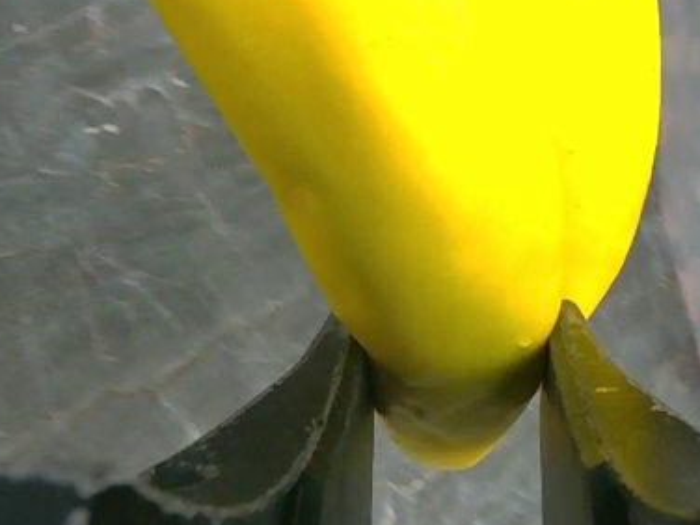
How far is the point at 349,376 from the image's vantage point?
10.6cm

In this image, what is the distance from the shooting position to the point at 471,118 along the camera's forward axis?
0.298 feet

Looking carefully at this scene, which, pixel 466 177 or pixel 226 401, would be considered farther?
pixel 226 401

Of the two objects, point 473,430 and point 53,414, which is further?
point 53,414

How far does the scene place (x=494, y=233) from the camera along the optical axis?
0.10 meters

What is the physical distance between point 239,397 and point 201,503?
219 millimetres

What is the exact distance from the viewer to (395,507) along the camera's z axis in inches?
11.70

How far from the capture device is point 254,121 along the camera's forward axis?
0.09 metres

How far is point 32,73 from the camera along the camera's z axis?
27.8cm

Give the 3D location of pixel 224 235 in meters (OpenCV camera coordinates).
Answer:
(-0.043, -0.010, 0.294)

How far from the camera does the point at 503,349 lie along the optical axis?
11.3 centimetres

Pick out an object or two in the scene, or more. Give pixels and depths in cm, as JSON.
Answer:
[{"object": "banana", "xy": [417, 47], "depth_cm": 8.4}]

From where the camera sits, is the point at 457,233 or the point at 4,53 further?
the point at 4,53

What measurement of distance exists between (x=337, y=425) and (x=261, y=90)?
3.7 cm

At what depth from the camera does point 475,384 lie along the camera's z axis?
11.8cm

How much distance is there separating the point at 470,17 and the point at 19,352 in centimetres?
20.9

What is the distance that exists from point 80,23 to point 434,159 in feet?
0.77

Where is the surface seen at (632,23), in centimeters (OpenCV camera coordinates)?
(4.0, -3.4, 10.8)
